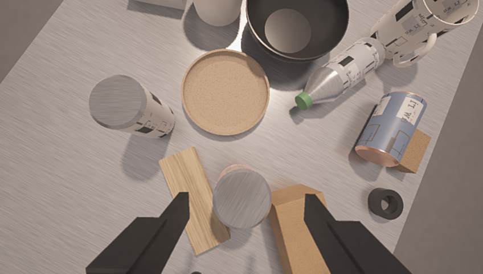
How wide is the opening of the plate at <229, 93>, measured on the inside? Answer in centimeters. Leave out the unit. 15
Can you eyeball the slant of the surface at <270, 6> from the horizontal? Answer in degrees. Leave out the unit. 33
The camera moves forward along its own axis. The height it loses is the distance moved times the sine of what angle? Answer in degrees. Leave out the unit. 83
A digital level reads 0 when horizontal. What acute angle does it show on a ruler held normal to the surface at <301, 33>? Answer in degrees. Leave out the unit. 90
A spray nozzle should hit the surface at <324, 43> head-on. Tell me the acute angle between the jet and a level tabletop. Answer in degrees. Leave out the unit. 45
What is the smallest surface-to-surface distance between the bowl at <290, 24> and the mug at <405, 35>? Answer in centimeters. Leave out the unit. 8
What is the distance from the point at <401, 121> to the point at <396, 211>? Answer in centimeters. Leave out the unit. 16
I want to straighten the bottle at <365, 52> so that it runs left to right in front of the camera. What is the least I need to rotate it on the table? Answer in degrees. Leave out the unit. 36
